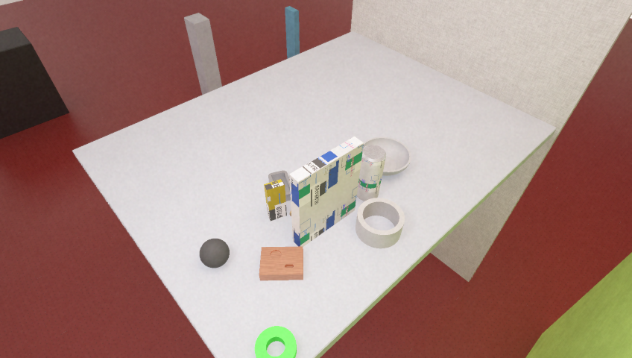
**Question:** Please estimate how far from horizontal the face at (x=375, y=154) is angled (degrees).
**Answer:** 0

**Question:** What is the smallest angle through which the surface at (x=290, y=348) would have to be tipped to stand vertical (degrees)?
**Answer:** 90

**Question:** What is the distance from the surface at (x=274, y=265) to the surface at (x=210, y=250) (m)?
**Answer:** 0.125

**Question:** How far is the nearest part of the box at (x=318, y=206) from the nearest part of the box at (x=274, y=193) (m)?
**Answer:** 0.061

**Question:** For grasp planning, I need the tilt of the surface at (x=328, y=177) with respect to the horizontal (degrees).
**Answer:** 90

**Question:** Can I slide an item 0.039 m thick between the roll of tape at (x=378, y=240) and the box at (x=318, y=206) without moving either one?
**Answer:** No

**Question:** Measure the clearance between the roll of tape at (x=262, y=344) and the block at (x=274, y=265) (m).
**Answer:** 0.097

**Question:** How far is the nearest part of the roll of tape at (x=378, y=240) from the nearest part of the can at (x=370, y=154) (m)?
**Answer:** 0.027

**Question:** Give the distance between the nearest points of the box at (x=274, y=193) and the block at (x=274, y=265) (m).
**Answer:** 0.080

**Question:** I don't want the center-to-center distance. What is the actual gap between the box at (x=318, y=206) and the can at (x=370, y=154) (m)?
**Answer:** 0.031

